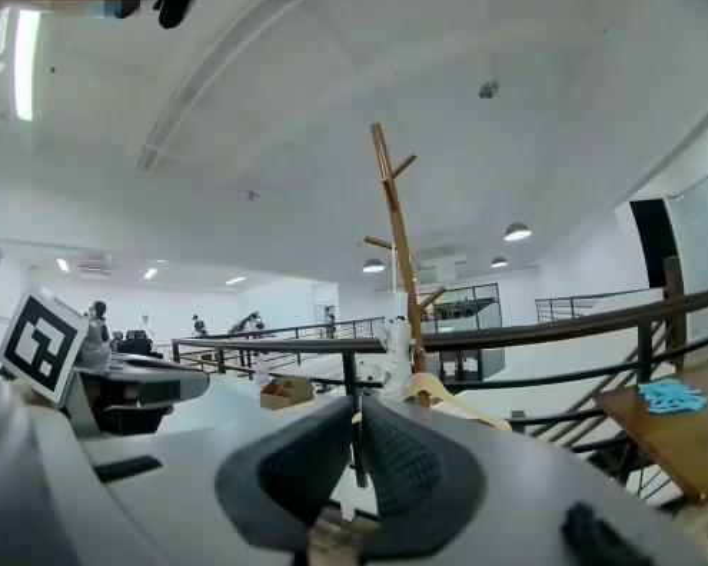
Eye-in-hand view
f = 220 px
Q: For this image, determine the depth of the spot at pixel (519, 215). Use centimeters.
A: approximately 436.3 centimeters
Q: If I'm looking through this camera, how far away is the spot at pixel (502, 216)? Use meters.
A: approximately 4.490 meters
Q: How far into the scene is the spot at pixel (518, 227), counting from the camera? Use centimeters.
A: approximately 339.5 centimeters
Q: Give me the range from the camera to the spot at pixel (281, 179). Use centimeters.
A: approximately 336.1 centimeters
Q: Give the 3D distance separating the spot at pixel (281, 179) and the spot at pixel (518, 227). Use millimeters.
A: approximately 4325 millimeters
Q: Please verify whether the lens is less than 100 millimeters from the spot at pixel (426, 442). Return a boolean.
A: true
